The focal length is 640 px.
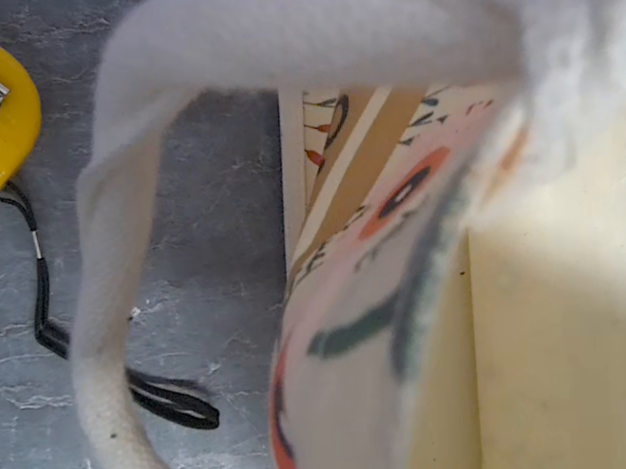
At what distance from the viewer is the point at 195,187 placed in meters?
0.308

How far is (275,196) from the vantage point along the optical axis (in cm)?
32.1

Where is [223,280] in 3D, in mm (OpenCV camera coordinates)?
(-42, 20, 312)

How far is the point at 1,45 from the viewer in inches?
11.00

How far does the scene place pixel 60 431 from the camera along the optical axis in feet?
0.948

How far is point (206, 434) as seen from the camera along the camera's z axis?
1.017ft

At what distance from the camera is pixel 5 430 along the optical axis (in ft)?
0.925

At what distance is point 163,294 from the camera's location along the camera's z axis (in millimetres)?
303

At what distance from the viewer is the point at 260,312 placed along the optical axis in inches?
12.56

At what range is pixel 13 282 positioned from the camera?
0.282 metres
